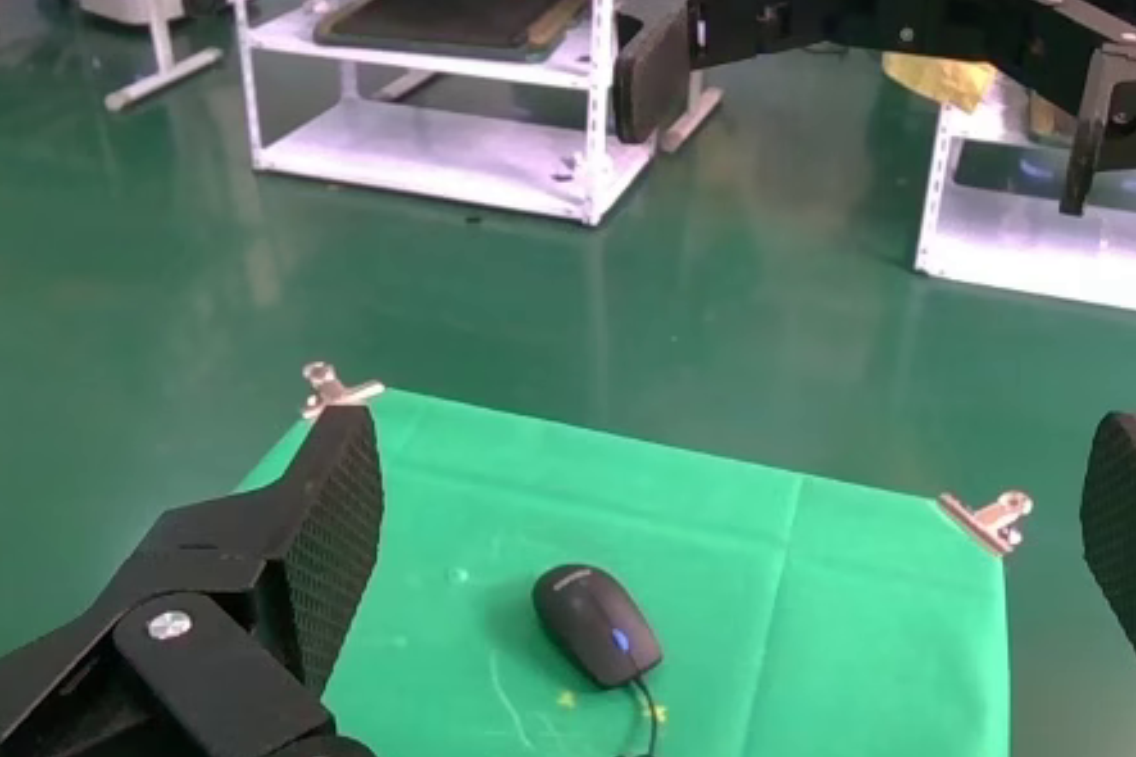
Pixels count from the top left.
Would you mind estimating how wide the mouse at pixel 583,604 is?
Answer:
about 5.8 cm
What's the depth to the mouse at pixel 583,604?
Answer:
about 75.0 cm
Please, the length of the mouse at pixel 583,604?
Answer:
about 9.2 cm
